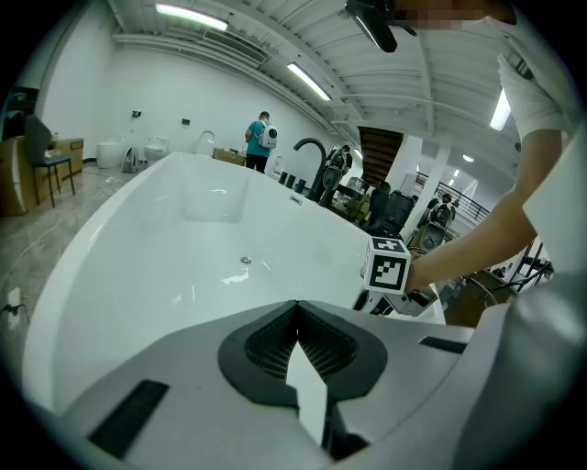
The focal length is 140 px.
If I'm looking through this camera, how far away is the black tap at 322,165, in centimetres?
Approximately 65.2 centimetres.
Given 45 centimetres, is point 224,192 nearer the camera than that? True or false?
False.
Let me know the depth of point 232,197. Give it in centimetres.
I'd estimate 106.5 centimetres.
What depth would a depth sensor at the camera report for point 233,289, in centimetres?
Maybe 57.6 centimetres.
